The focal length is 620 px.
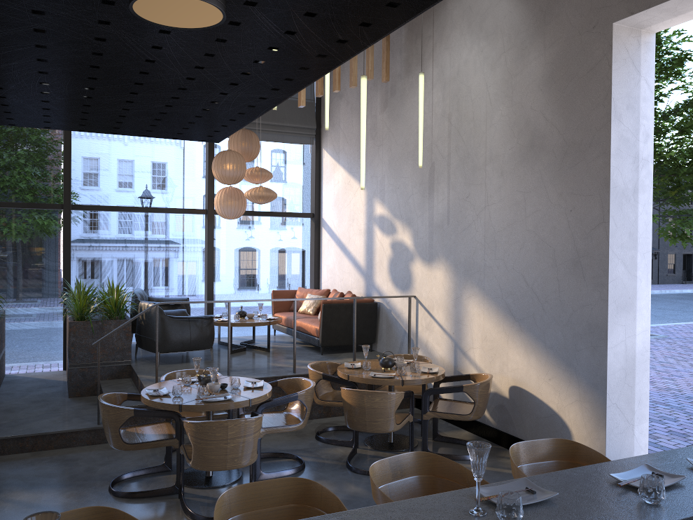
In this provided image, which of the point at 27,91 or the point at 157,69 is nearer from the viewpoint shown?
the point at 157,69

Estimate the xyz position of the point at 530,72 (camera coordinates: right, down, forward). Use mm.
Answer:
(1752, -1779, 5883)

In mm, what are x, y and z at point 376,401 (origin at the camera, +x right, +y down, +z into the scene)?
(255, 1213, 5314)

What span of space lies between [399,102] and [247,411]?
434 cm

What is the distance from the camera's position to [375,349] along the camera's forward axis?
28.7 feet

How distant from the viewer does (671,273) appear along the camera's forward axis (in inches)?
1553

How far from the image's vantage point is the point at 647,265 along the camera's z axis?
5235 mm

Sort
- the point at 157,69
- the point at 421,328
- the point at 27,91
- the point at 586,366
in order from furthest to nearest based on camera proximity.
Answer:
the point at 421,328 > the point at 586,366 > the point at 27,91 > the point at 157,69

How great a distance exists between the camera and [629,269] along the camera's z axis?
5150 millimetres

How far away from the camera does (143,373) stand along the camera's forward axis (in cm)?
701

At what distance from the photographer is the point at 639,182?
518 centimetres

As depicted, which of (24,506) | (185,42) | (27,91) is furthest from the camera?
(24,506)

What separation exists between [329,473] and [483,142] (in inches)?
144

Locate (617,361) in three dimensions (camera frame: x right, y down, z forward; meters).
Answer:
(2.23, 0.83, 5.11)

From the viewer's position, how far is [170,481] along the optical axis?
523 centimetres

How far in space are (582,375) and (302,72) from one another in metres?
4.82

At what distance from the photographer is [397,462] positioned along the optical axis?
2.78 metres

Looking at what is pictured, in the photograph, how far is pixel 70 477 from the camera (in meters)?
5.31

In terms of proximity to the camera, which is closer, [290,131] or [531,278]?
[531,278]

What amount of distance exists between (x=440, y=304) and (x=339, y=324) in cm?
166

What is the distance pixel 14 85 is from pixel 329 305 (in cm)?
705

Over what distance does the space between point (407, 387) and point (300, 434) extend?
128 cm
